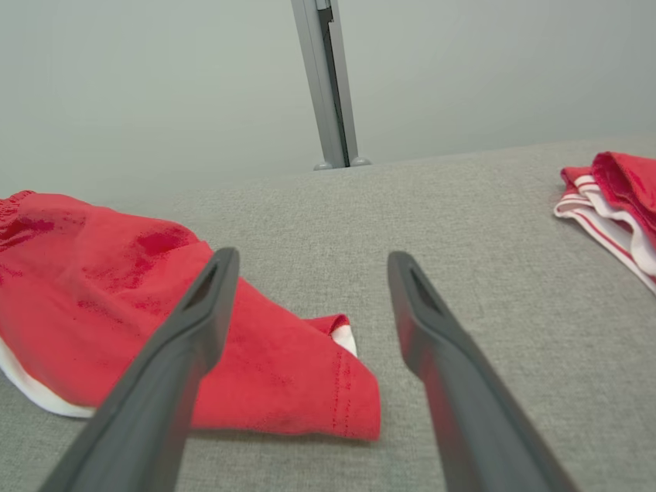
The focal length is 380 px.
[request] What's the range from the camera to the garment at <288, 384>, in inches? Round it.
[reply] 7 in
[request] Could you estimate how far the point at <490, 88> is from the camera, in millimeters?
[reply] 595 mm
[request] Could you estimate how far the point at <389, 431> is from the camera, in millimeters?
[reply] 166 mm
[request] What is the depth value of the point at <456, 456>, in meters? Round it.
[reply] 0.06 m
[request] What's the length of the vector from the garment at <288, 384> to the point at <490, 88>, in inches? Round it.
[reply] 23 in
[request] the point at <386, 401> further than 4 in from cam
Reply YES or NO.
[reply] YES
